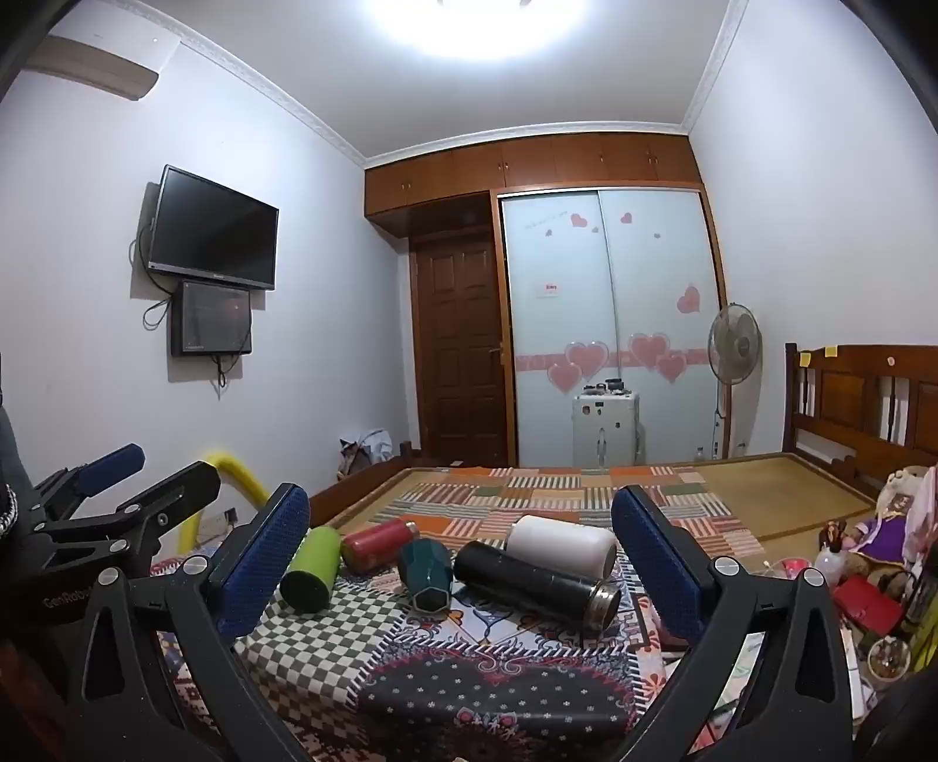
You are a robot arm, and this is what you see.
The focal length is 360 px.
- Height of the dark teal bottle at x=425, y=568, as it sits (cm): 6.9
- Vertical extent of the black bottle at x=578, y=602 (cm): 6.2
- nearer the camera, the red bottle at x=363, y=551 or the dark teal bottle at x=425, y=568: dark teal bottle
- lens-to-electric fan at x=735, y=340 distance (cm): 148.3
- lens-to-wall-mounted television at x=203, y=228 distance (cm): 110.0
